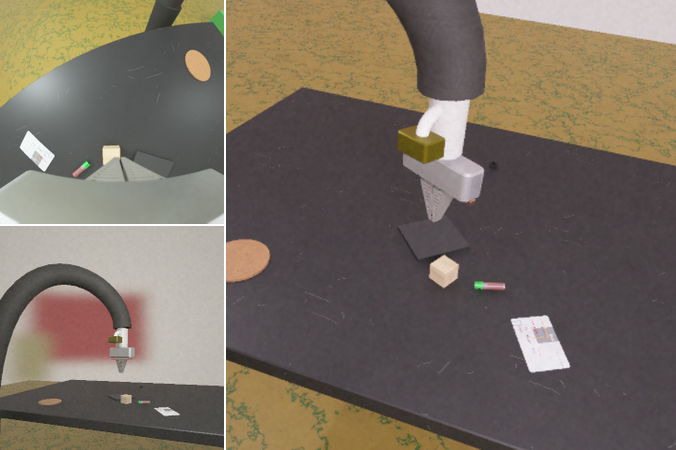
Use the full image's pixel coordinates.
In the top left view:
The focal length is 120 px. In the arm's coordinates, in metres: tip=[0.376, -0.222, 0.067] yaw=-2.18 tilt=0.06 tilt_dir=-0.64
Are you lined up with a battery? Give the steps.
Battery: at (81, 169)
Going straight down, the gripper lands at: (114, 142)
Gap right in the image ≈ -0.064 m
Gap up in the image ≈ -0.057 m
Image right, in the arm's axes = (cos(yaw), sin(yaw)) = (cos(-2.18), sin(-2.18)) = (-0.572, -0.820)
Image up, in the arm's axes = (-sin(yaw), cos(yaw)) = (0.820, -0.572)
Move = gap right × image right + gap up × image up = -0.064 × (-0.572, -0.820) + (-0.057) × (0.820, -0.572) = (-0.010, 0.085) m
Goal = tip + move = (0.376, -0.222) + (-0.010, 0.085) = (0.366, -0.137) m
Distance to move = √((-0.010)² + 0.085²) = 0.086 m
Lined up (within 0.02 m)? 0.086 ≥ 0.02, so no
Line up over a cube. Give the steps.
Cube: at (110, 153)
Going straight down, the gripper lands at: (114, 142)
Gap right in the image ≈ -0.008 m
Gap up in the image ≈ -0.014 m
Image right, in the arm's axes = (cos(yaw), sin(yaw)) = (cos(-2.18), sin(-2.18)) = (-0.572, -0.820)
Image up, in the arm's axes = (-sin(yaw), cos(yaw)) = (0.820, -0.572)
Move = gap right × image right + gap up × image up = -0.008 × (-0.572, -0.820) + (-0.014) × (0.820, -0.572) = (-0.007, 0.015) m
Goal = tip + move = (0.376, -0.222) + (-0.007, 0.015) = (0.369, -0.207) m
Distance to move = √((-0.007)² + 0.015²) = 0.017 m
Lined up before moving (within 0.02 m)? 0.017 < 0.02, so yes
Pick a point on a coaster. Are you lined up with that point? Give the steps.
Coaster: at (198, 65)
Going straight down, the gripper lands at: (114, 142)
Gap right in the image ≈ 0.213 m
Gap up in the image ≈ 0.185 m
Image right, in the arm's axes = (cos(yaw), sin(yaw)) = (cos(-2.18), sin(-2.18)) = (-0.572, -0.820)
Image up, in the arm's axes = (-sin(yaw), cos(yaw)) = (0.820, -0.572)
Move = gap right × image right + gap up × image up = 0.213 × (-0.572, -0.820) + 0.185 × (0.820, -0.572) = (0.030, -0.280) m
Goal = tip + move = (0.376, -0.222) + (0.030, -0.280) = (0.406, -0.502) m
Distance to move = √(0.030² + (-0.280)²) = 0.282 m
Lined up (within 0.02 m)? 0.282 ≥ 0.02, so no
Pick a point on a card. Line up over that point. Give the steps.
Card: at (36, 151)
Going straight down, the gripper lands at: (114, 142)
Gap right in the image ≈ -0.172 m
Gap up in the image ≈ -0.036 m
Image right, in the arm's axes = (cos(yaw), sin(yaw)) = (cos(-2.18), sin(-2.18)) = (-0.572, -0.820)
Image up, in the arm's axes = (-sin(yaw), cos(yaw)) = (0.820, -0.572)
Move = gap right × image right + gap up × image up = -0.172 × (-0.572, -0.820) + (-0.036) × (0.820, -0.572) = (0.069, 0.162) m
Goal = tip + move = (0.376, -0.222) + (0.069, 0.162) = (0.445, -0.060) m
Distance to move = √(0.069² + 0.162²) = 0.176 m
Lined up before moving (within 0.02 m)? 0.176 ≥ 0.02, so no
